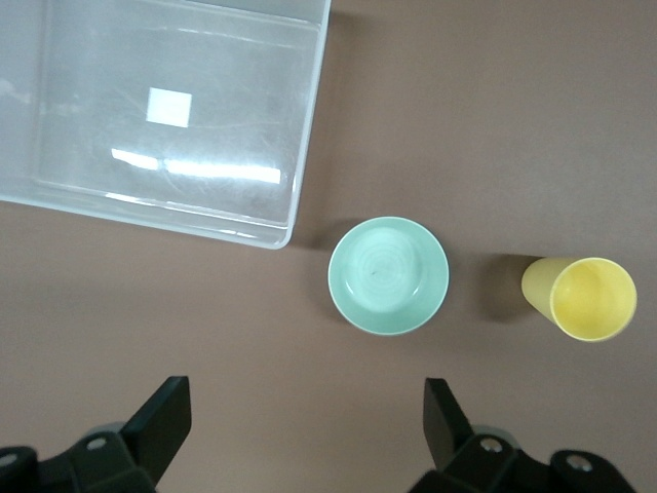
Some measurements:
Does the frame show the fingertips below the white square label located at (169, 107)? Yes.
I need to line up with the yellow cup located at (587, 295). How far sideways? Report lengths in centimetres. About 27.1 centimetres to the right.
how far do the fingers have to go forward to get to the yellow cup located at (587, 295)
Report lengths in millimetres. Around 240 millimetres to go.
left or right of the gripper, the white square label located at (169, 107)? Looks like left.
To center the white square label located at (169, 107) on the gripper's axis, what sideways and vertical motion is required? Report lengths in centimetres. Shift 16.4 centimetres to the left and 19.3 centimetres up.
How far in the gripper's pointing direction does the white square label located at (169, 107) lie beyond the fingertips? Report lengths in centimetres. The white square label located at (169, 107): 27.8 centimetres.
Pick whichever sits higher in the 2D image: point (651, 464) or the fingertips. The fingertips are higher in the 2D image.
